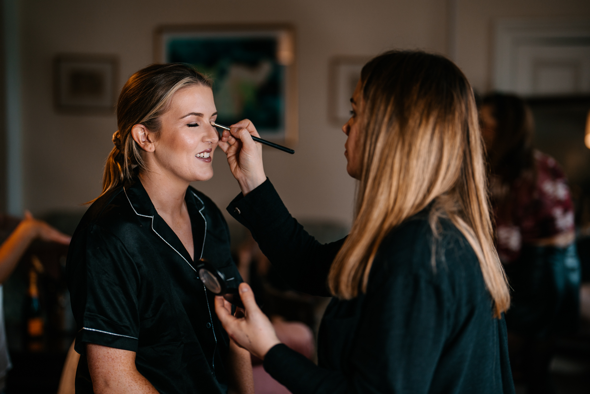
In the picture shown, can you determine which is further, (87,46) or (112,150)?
(87,46)

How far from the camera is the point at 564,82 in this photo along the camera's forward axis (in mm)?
3412

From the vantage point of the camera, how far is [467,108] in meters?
0.84

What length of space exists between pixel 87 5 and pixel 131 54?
1.75 feet

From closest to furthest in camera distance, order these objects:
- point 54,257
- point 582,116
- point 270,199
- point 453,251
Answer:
point 453,251, point 270,199, point 54,257, point 582,116

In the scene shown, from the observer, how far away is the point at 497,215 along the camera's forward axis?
2408mm

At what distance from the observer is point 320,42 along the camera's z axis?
3498 mm

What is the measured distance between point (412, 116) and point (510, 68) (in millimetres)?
3101

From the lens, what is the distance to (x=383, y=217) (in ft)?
2.68

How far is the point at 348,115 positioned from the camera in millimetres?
3623

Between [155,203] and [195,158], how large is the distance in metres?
0.16

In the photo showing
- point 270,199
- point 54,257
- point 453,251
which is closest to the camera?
point 453,251

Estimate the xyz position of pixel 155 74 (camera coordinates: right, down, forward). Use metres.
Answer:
(-0.36, -0.32, 1.16)

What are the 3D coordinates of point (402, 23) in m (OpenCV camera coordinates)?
(0.82, -1.32, 3.42)

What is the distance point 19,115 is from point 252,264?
7.93 feet

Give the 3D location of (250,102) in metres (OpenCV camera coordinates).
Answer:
(-0.36, -0.76, 3.61)

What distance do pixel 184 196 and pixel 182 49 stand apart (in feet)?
8.65

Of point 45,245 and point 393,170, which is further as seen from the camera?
point 45,245

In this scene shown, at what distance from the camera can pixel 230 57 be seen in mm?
3574

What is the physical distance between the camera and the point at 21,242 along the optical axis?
178 cm

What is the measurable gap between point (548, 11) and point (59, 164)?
159 inches

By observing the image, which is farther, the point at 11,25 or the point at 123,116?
the point at 11,25

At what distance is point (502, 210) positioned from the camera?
2482 millimetres
